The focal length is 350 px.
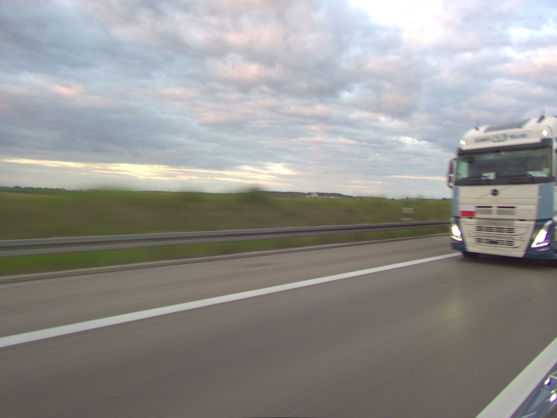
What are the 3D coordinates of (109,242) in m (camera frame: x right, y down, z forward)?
(-3.67, 0.70, 7.57)

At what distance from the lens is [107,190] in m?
10.9

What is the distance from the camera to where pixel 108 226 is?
9.24m

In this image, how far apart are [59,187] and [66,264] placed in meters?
3.82

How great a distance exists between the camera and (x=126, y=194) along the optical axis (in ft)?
37.0

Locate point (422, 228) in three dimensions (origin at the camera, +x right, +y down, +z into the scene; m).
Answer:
(7.20, 0.92, 17.25)

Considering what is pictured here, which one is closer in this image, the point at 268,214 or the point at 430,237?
the point at 268,214

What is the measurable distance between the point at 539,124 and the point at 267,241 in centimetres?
788

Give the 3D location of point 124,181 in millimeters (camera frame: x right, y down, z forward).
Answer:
(-4971, -850, 11177)

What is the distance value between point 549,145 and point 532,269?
9.76ft

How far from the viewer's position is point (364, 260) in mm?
9348

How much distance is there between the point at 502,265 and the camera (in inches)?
345

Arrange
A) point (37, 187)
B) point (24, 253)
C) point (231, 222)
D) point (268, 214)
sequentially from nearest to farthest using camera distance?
point (24, 253) < point (37, 187) < point (231, 222) < point (268, 214)

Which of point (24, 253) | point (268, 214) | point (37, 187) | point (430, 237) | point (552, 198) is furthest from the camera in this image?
point (430, 237)

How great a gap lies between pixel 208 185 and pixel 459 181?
848 centimetres

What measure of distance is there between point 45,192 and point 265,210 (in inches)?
289

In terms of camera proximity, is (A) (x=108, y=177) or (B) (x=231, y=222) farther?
(B) (x=231, y=222)

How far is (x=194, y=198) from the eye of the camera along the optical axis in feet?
41.9

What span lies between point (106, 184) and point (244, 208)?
16.0 feet

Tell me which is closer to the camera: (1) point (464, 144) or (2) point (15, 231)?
(2) point (15, 231)

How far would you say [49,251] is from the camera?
6839 millimetres

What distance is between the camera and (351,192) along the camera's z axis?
17733 mm

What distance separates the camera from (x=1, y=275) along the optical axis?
6.52m
